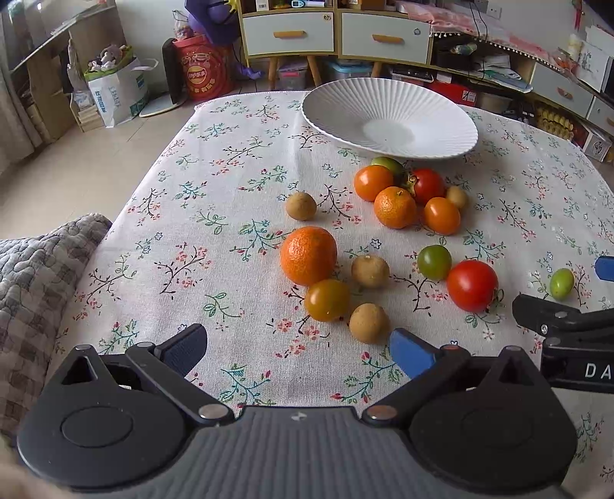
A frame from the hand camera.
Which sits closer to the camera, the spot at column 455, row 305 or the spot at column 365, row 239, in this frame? The spot at column 455, row 305, by the look of it.
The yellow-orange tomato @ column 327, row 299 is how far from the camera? The depth is 182 mm.
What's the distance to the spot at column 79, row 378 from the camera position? Around 69 mm.
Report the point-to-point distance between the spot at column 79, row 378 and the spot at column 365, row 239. The distance is about 215 mm.
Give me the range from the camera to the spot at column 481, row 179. 265 mm.
